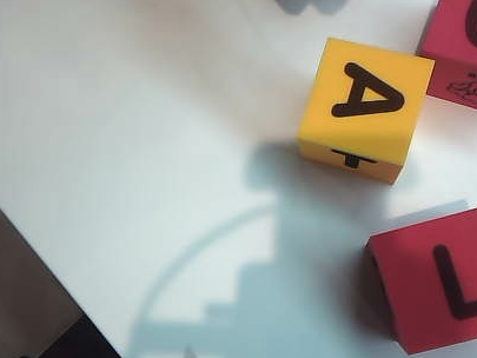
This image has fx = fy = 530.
The yellow block at (369,88) — how wide is it in reality (cm)? Number only. Answer: 4.8
